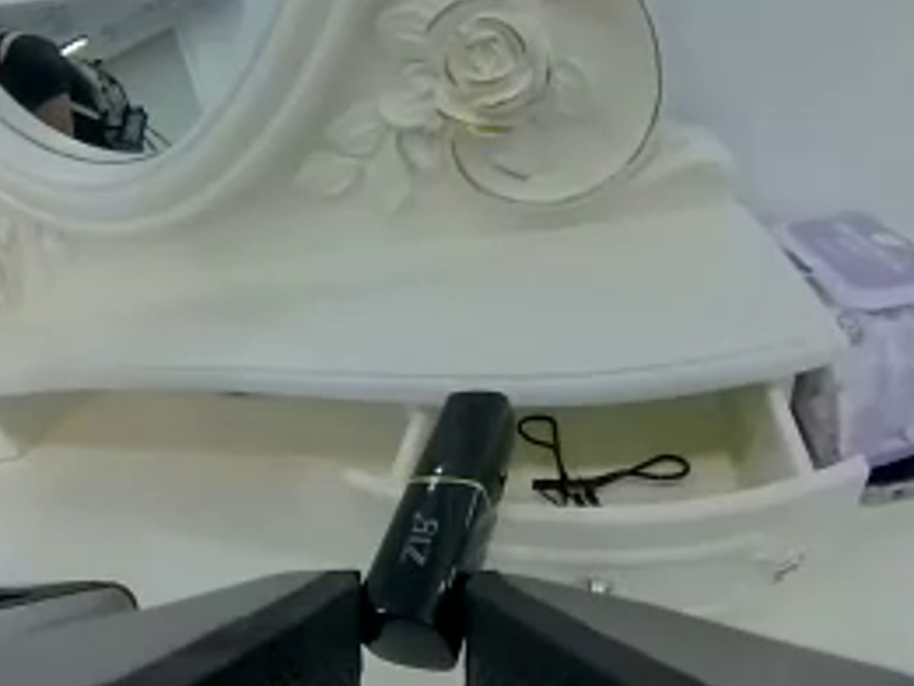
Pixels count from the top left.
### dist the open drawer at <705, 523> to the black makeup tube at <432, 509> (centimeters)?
The straight-line distance between the open drawer at <705, 523> and the black makeup tube at <432, 509> is 8.4 cm.

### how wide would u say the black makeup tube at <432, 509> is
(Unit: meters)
Side to side, the width of the black makeup tube at <432, 509> is about 0.022 m.

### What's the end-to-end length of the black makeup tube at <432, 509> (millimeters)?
The estimate for the length of the black makeup tube at <432, 509> is 67 mm.

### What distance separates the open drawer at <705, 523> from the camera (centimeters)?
Seen from the camera, the open drawer at <705, 523> lies at a depth of 13.6 cm.

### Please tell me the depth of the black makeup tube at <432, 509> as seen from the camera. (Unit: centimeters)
The black makeup tube at <432, 509> is at a depth of 11.6 cm.

